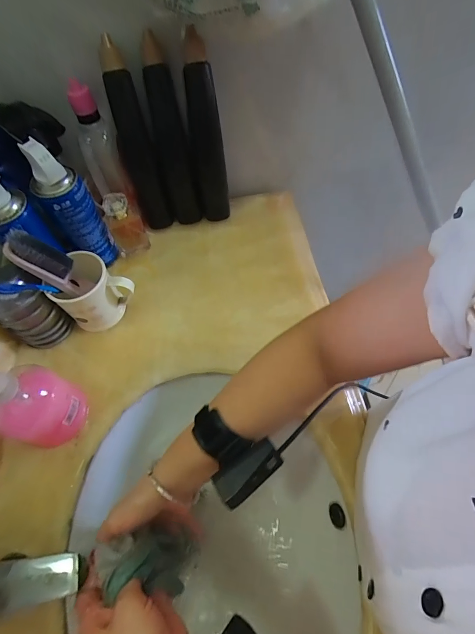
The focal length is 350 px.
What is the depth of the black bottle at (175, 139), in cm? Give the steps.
Edges: (148, 29), (186, 224)
Physical span ≈ 30.0 cm
Apparent span = √((186 - 148)² + (224 - 29)²) = 199 px
Depth = focal length × physical span / apparent span = 350 × 30.0 / 199 = 52.8 cm
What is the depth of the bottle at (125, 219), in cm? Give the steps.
Edges: (111, 192), (137, 251)
Physical span ≈ 10.2 cm
Apparent span = √((137 - 111)² + (251 - 192)²) = 64 px
Depth = focal length × physical span / apparent span = 350 × 10.2 / 64 = 55.8 cm
